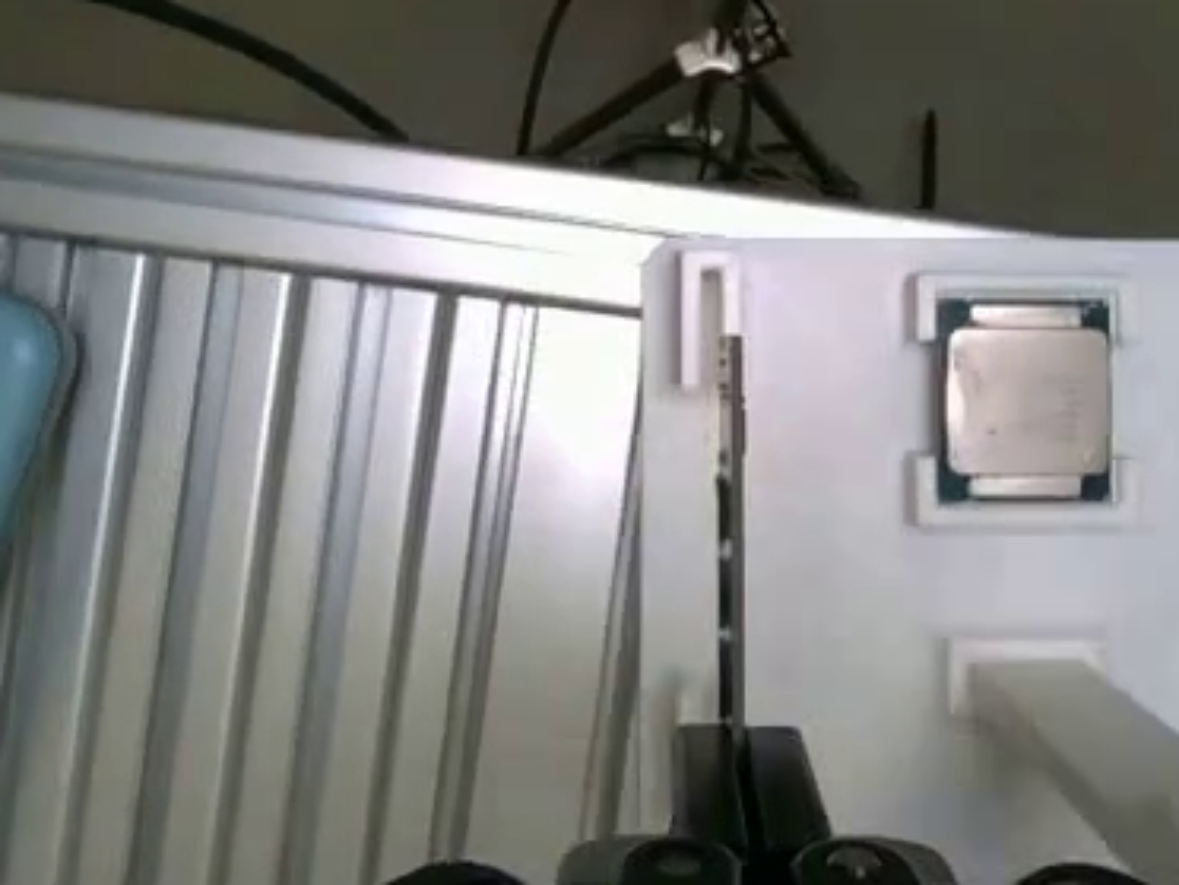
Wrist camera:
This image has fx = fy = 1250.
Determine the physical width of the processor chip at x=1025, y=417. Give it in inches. 1.7in
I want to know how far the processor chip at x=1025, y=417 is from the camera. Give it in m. 0.319m
